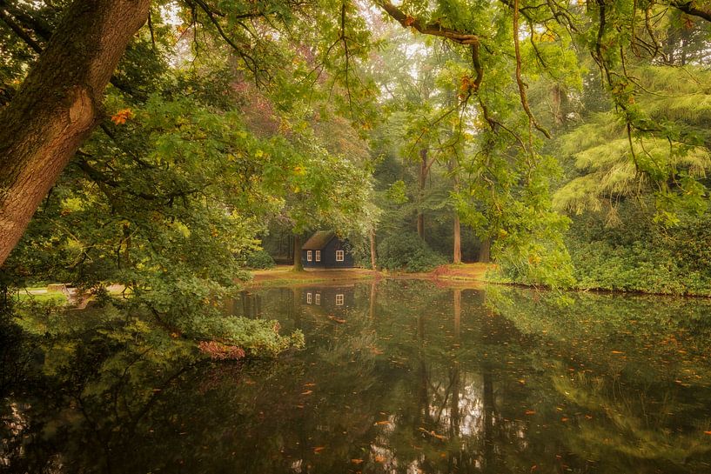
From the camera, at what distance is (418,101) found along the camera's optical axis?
103ft

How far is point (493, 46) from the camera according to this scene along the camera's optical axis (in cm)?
430

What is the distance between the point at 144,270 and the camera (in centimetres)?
749

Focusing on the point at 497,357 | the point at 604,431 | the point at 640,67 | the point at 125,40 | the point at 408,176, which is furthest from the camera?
the point at 408,176

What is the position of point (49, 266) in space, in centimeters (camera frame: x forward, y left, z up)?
(691, 552, -53)

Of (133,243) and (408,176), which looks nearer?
(133,243)

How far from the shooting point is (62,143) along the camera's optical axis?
2369 mm

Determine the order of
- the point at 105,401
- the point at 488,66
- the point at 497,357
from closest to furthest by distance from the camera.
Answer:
1. the point at 488,66
2. the point at 105,401
3. the point at 497,357

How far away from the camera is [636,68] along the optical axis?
18.5m

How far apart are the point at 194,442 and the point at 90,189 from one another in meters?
4.38

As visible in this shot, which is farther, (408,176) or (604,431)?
(408,176)

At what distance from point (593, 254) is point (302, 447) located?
70.5ft

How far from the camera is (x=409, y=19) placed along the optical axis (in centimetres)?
398

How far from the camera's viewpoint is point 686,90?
17047 mm

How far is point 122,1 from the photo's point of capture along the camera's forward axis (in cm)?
251

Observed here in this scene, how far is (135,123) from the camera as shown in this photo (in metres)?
5.25

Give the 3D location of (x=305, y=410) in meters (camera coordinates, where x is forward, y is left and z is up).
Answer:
(6.49, 0.84, -2.93)

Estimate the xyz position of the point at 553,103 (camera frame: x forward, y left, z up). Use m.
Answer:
(23.75, -12.30, 8.25)

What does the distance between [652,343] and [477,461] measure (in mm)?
8400

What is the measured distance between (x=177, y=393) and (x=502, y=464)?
224 inches

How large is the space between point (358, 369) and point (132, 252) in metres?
5.21

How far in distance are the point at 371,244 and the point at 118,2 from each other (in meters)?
33.0

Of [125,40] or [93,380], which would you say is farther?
[93,380]
